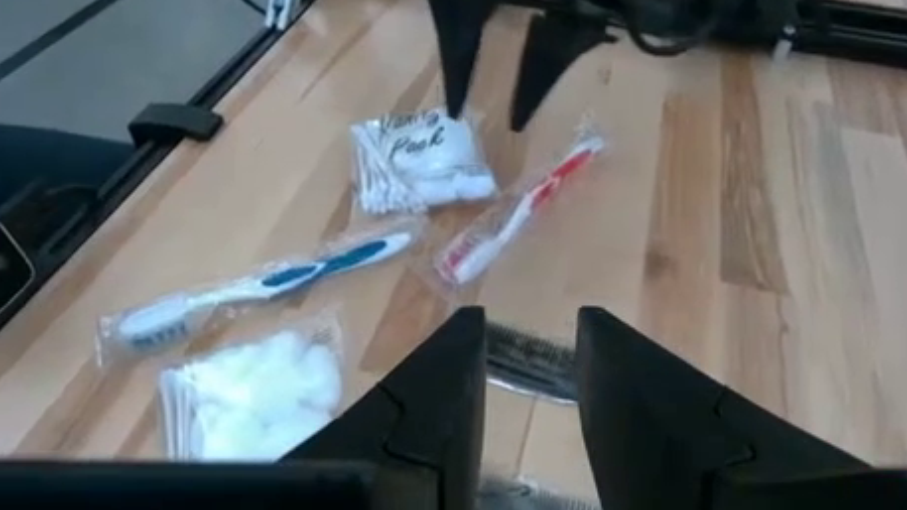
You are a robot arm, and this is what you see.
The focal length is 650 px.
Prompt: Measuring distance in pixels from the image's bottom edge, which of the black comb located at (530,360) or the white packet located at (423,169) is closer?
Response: the black comb

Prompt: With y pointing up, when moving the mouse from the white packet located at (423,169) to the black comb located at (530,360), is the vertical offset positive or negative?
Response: negative

